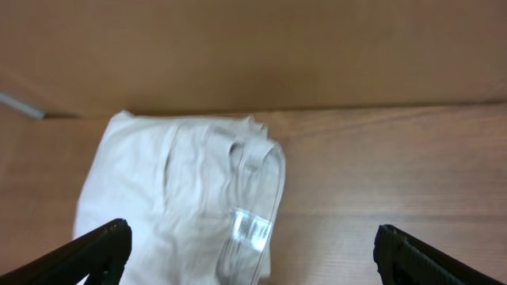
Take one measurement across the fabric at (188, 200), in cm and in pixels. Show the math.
Actual size ≈ 27.2 cm
Opposite edges: (81, 195), (278, 205)
Apparent size = √((278 − 81)² + (205 − 195)²) = 197 px
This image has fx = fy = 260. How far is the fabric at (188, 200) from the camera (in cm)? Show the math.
Depth = focal length × actual size / apparent size = 260 × 27.2 / 197 = 35.9 cm
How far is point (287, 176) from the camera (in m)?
0.388
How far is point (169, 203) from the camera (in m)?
0.342
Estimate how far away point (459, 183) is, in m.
0.351
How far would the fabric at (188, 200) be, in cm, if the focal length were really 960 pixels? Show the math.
Depth = focal length × actual size / apparent size = 960 × 27.2 / 197 = 132.5 cm
